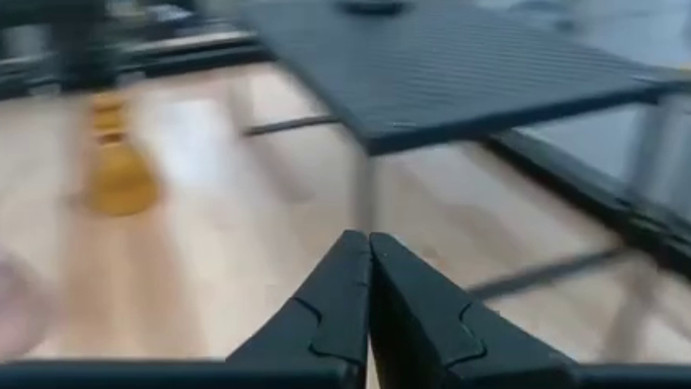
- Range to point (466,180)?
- approx. 19.3 inches
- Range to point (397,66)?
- approx. 13.8 inches
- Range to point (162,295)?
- approx. 14.0 inches
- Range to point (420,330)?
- approx. 2.6 inches
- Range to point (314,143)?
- approx. 21.6 inches
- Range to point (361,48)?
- approx. 15.2 inches
